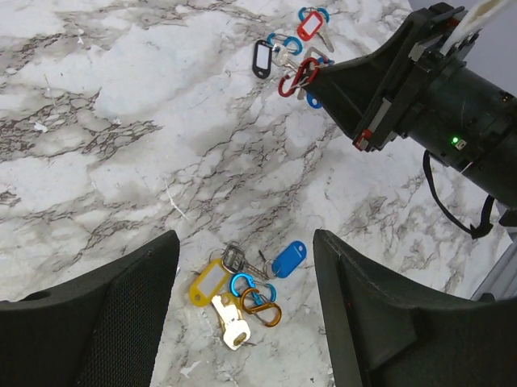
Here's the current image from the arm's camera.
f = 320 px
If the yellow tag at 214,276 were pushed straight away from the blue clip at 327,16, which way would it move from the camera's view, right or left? left
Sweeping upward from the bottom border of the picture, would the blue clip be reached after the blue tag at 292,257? yes
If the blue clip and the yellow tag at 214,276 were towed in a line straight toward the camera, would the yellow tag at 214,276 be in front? yes
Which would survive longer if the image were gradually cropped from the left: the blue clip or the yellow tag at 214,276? the blue clip
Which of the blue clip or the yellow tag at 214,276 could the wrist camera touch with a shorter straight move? the yellow tag
